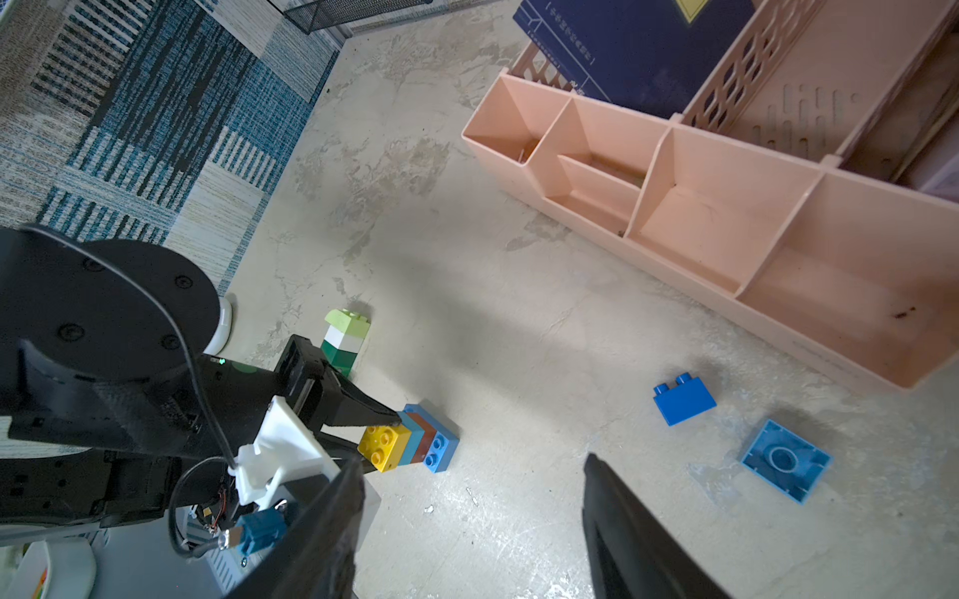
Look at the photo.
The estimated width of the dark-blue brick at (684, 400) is 3.3 centimeters.
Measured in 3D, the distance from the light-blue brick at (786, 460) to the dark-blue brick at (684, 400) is 5.9 centimeters.
